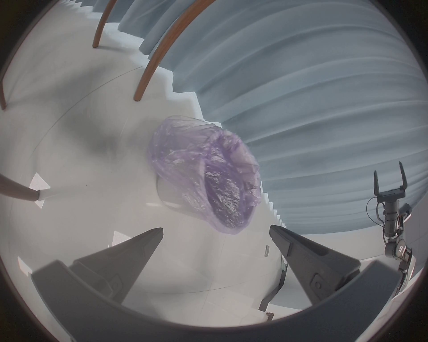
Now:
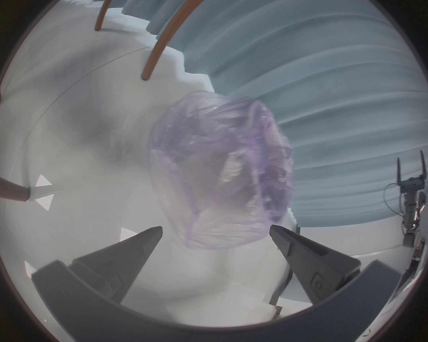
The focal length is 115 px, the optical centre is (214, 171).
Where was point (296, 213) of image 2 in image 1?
[286, 220]
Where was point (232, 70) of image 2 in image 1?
[217, 89]
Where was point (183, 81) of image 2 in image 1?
[172, 99]
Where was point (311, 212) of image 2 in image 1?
[300, 220]
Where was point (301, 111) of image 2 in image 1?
[279, 126]
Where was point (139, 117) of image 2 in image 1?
[133, 134]
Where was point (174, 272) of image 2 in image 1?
[158, 268]
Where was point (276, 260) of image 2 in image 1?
[264, 266]
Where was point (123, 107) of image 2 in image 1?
[119, 125]
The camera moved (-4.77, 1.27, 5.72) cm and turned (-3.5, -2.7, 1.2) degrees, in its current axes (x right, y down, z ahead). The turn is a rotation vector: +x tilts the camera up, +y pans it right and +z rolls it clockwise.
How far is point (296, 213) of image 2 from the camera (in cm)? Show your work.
Match in image 1: (286, 220)
Lens distortion: too large to triangulate
Depth ≈ 136.9 cm
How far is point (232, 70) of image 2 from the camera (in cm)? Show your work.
Match in image 1: (217, 89)
Lens distortion: too large to triangulate
Depth ≈ 37.0 cm
